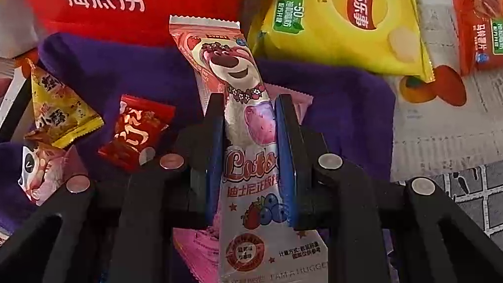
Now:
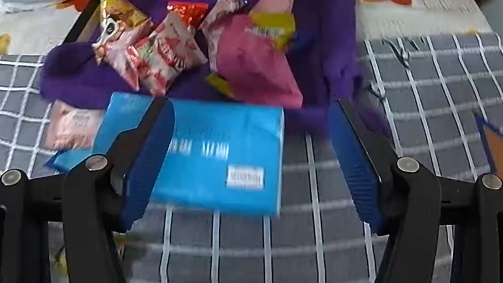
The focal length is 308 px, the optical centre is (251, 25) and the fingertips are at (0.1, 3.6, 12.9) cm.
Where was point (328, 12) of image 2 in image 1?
[356, 132]
